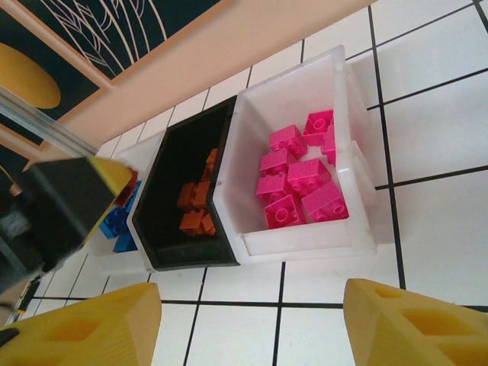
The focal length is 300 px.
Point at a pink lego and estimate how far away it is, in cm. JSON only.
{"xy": [288, 137], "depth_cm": 31.8}
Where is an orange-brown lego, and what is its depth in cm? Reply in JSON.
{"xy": [188, 190], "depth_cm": 37.7}
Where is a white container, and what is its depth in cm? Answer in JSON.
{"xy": [321, 84], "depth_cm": 29.7}
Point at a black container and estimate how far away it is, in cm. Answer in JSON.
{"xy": [188, 141], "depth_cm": 40.6}
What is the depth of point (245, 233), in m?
0.267
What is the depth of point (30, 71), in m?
0.635
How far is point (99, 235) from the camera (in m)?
0.413
